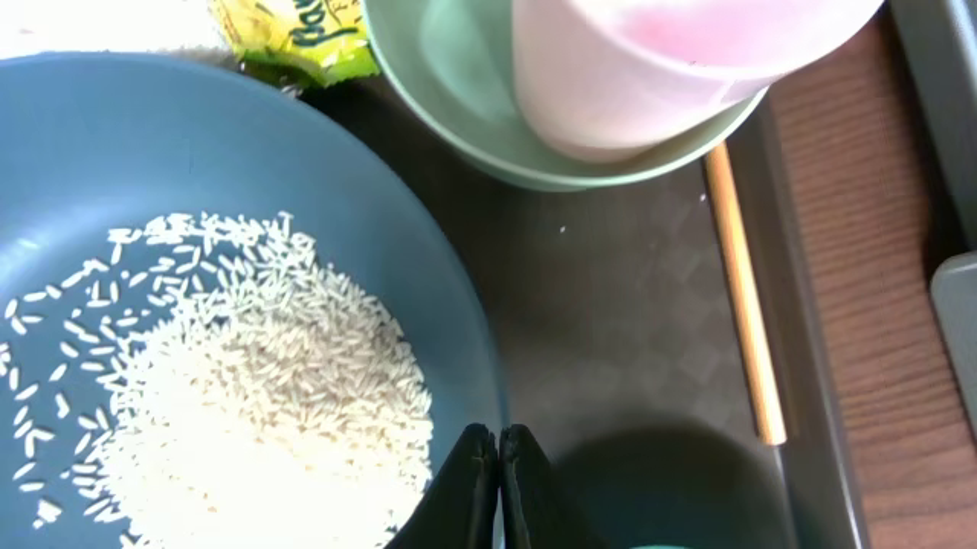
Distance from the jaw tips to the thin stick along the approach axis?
around 76 millimetres
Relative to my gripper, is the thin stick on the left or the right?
right
